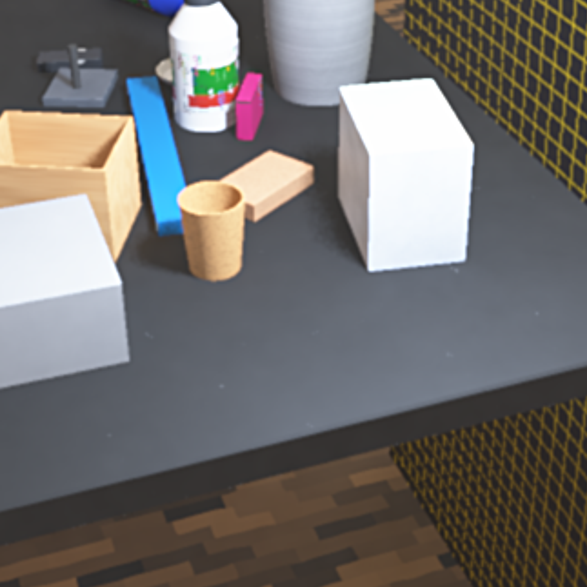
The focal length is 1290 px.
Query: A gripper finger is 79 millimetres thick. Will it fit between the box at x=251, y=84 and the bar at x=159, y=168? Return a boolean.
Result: False
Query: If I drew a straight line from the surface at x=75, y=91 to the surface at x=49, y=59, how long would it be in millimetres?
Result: Roughly 74 millimetres
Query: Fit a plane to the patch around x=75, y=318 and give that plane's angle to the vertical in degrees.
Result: Roughly 0 deg
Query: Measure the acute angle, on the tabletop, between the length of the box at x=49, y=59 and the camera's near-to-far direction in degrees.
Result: Roughly 83 deg
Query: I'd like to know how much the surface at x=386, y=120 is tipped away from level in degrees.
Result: Roughly 0 deg
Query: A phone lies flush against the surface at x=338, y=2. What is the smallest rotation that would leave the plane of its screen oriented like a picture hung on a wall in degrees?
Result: Roughly 1 deg
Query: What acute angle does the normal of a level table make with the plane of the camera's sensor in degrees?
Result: Roughly 34 deg
